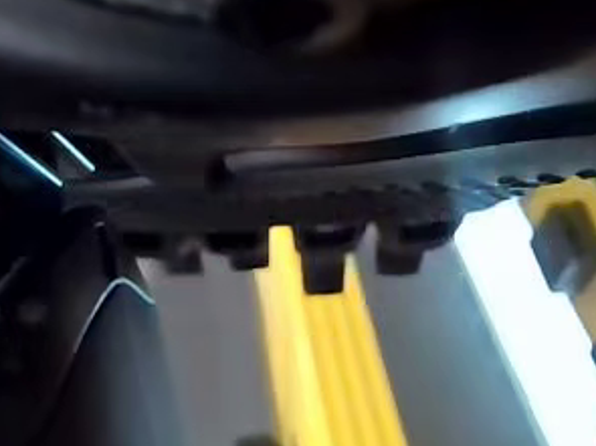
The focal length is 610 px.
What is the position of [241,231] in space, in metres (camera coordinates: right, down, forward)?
(-0.009, 0.001, 0.093)

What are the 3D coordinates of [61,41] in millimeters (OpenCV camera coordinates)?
(-19, -14, 49)

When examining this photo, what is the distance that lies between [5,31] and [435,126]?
0.124 ft

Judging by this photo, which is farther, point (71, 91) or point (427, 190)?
point (427, 190)

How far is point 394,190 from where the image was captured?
0.077 m

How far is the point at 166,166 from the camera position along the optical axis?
67 mm

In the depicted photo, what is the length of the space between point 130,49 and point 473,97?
0.029 m

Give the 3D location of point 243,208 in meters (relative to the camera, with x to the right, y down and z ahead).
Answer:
(-0.007, -0.002, 0.080)

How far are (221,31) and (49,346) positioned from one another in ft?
0.108

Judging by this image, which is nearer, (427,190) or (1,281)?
(1,281)

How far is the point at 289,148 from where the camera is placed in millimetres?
63

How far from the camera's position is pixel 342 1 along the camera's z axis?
0.162 ft

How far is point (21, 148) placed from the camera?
64mm

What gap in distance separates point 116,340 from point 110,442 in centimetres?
1.1

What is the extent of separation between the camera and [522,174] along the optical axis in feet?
0.246

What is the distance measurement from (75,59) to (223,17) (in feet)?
0.040

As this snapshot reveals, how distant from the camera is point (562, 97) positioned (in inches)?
2.36

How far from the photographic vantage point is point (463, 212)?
0.084 meters

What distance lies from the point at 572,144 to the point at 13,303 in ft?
0.190

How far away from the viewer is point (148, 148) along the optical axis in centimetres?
6.1
